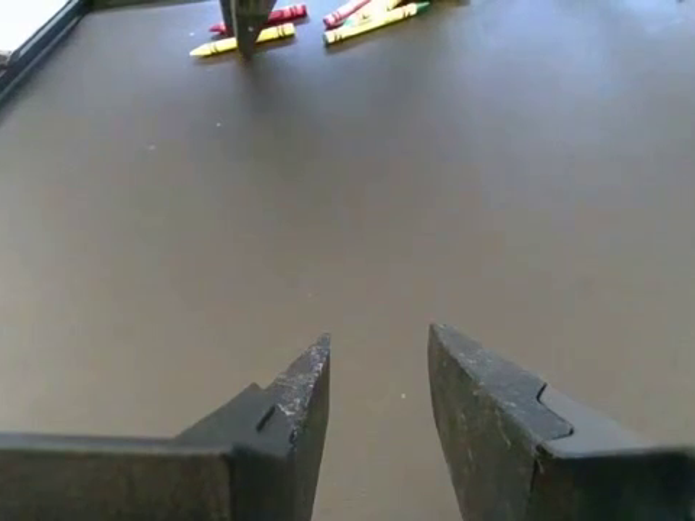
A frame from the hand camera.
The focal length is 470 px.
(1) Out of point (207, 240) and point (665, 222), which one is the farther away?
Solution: Point (207, 240).
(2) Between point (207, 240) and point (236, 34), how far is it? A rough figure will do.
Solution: 21 cm.
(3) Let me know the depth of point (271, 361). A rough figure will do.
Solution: 20 cm.
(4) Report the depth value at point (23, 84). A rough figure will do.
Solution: 42 cm.
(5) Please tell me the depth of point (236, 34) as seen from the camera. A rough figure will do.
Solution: 38 cm.
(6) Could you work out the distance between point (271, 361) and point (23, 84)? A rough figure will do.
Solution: 40 cm.
